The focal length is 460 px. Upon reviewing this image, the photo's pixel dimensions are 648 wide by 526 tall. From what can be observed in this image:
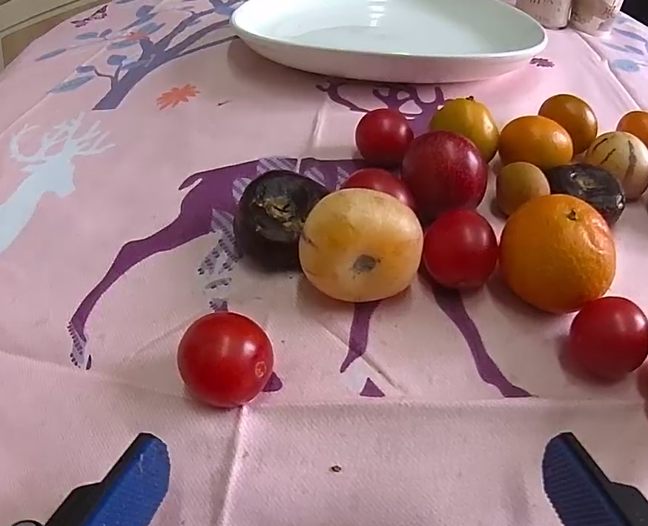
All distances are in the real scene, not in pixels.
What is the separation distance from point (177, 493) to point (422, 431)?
79 mm

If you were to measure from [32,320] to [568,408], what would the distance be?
21.7 cm

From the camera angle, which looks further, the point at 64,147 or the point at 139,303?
the point at 64,147

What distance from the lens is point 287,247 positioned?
6.89 inches

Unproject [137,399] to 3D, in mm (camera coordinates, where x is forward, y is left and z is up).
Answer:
(144, 66, -46)

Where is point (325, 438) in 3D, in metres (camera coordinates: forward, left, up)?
(0.133, 0.000, -0.054)

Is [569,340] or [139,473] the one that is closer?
[139,473]

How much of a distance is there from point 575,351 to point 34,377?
20.5 cm

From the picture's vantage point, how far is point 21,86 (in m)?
0.37

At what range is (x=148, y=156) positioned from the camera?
0.819 ft

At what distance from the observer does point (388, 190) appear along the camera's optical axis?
0.18 m

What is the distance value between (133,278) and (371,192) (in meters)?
0.11

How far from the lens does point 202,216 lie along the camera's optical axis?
0.21m

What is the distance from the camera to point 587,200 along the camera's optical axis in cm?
18.2

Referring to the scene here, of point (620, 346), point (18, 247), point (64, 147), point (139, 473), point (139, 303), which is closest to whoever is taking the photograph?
point (139, 473)

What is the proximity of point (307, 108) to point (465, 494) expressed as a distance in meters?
0.23

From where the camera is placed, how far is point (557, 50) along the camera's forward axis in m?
0.37

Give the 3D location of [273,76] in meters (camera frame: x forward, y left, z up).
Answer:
(0.307, 0.037, 0.134)

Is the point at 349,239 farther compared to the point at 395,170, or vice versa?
the point at 395,170

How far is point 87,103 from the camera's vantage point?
31.2cm

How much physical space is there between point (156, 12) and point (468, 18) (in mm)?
362

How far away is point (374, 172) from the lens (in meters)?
0.19

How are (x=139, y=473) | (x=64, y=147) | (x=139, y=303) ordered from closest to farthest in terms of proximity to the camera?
1. (x=139, y=473)
2. (x=139, y=303)
3. (x=64, y=147)
